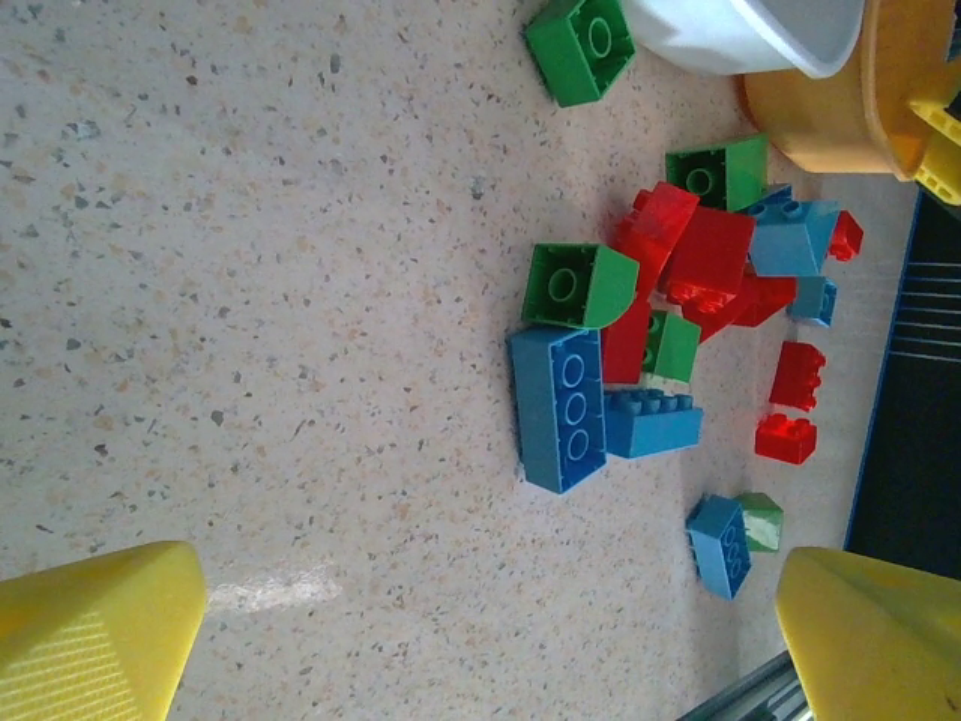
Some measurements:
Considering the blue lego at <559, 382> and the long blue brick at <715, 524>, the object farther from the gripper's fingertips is the long blue brick.
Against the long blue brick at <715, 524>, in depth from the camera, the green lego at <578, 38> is closer.
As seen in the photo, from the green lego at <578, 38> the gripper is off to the left.
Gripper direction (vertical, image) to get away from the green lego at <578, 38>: down.
